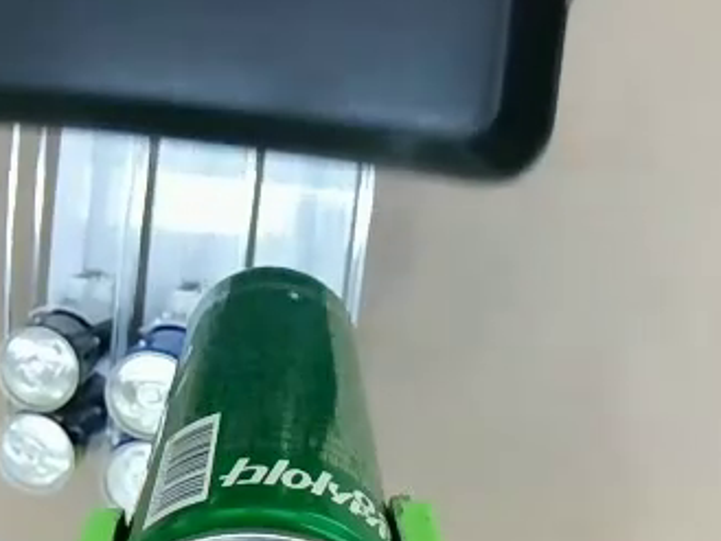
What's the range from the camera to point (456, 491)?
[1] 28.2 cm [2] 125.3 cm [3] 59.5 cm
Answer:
3
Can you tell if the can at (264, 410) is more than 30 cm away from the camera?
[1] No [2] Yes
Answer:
1
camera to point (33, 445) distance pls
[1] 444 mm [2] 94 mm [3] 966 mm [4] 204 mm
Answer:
1
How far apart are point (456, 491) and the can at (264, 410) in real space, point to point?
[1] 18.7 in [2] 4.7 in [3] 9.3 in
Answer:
1
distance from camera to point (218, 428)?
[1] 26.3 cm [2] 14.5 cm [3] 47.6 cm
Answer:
2
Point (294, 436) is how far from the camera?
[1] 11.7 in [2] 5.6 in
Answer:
2
